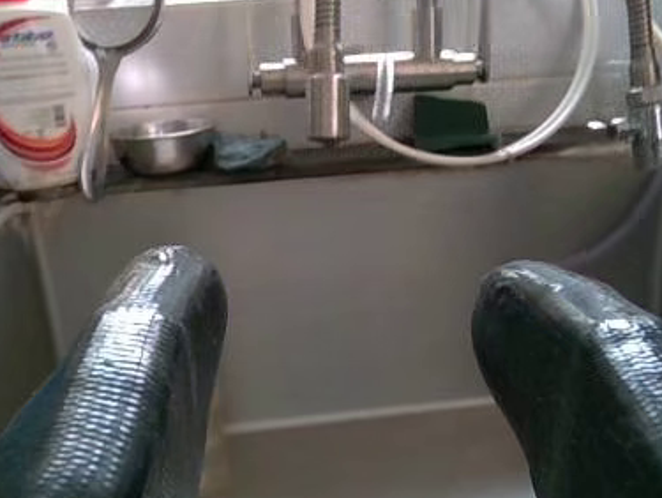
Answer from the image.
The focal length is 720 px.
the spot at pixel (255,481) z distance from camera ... 0.547 m
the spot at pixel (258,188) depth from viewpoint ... 0.530 m
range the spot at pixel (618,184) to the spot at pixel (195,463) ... 0.548 m
